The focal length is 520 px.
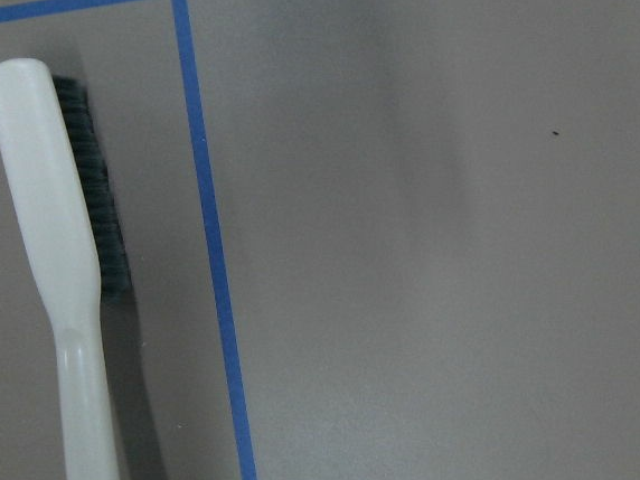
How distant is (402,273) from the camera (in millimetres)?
342

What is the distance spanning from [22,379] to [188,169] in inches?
7.05

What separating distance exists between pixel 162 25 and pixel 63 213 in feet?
0.474

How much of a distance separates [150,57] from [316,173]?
13.4 cm

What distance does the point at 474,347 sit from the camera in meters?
0.341

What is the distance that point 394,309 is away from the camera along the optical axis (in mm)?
342

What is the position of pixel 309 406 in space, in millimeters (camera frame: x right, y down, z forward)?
(-7, 111, 342)

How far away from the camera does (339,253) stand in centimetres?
34.3

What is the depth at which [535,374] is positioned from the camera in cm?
34.0

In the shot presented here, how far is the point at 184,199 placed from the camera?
34.4cm

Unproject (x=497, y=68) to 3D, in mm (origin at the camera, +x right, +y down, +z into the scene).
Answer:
(117, -113, 342)

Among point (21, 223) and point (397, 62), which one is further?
point (397, 62)

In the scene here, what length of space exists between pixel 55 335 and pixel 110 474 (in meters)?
0.081

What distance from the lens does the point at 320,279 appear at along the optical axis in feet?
1.125

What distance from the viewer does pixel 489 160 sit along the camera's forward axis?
0.342m

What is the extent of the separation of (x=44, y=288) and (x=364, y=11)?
26.1cm

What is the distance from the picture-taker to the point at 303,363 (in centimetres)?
34.2

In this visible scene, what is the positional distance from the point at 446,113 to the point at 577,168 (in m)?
0.094

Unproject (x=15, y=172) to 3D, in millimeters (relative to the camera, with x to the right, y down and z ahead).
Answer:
(-171, -38, 291)
